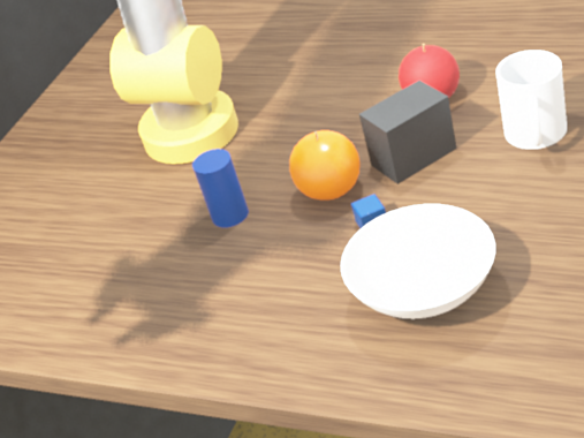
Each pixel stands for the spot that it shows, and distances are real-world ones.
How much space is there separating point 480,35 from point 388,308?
0.56m

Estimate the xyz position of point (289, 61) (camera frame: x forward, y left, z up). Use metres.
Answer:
(1.551, 0.003, 0.217)

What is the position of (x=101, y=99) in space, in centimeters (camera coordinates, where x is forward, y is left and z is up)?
(158.8, 26.6, 16.7)

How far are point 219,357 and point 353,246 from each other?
0.18 meters

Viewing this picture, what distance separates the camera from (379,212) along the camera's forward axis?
121.7cm

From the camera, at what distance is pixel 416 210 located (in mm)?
1176

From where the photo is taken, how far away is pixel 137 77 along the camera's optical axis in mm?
1365

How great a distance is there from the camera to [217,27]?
1.67 meters

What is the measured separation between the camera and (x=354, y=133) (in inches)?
54.54

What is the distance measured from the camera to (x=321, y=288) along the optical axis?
3.876ft

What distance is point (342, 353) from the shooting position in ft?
3.62

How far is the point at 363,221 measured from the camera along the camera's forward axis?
1.22 meters

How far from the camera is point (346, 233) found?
1242mm

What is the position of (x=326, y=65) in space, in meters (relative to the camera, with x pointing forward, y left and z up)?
(1.522, -0.047, 0.209)
